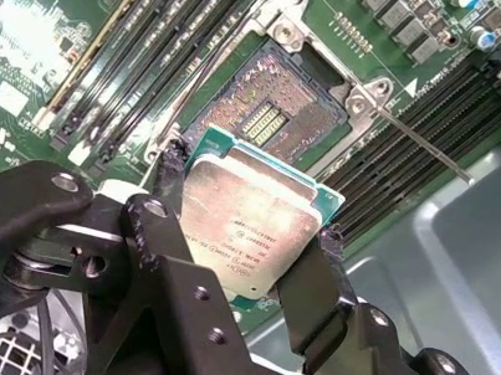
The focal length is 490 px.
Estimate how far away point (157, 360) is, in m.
0.080
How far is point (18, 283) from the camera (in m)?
0.107
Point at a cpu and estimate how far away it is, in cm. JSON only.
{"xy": [256, 224], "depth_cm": 14.3}
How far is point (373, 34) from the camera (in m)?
0.205
